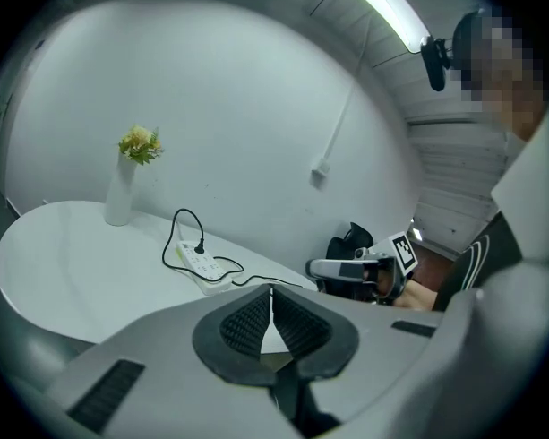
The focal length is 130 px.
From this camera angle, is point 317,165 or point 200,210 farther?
point 317,165

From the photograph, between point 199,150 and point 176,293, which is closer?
point 176,293

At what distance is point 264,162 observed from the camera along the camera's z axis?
2.126ft

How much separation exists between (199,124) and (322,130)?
0.672 meters

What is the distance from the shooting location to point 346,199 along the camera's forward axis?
2.926 ft

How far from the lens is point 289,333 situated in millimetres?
78

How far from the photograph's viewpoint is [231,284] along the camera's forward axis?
1.273 ft

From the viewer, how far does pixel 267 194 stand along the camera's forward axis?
2.289ft

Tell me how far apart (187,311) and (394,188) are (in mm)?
1683

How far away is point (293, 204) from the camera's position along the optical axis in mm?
764

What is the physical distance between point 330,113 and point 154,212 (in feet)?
3.742

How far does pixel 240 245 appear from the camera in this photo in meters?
0.722

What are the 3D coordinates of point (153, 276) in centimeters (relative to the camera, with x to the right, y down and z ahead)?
(-30.2, 14.4, 25.6)

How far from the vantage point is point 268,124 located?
596 mm

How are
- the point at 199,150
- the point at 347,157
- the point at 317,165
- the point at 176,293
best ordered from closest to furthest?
the point at 176,293
the point at 199,150
the point at 317,165
the point at 347,157

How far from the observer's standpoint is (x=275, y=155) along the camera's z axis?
2.145 ft

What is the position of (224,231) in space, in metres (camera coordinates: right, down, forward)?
(-0.259, 0.063, 0.673)

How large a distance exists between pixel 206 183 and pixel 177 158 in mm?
181

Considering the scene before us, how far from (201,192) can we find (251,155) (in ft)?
0.984

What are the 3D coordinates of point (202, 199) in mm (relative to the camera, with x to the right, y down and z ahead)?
(-342, -96, 597)

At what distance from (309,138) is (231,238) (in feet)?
2.314

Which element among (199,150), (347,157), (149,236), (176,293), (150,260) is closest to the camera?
(176,293)

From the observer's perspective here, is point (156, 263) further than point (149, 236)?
No
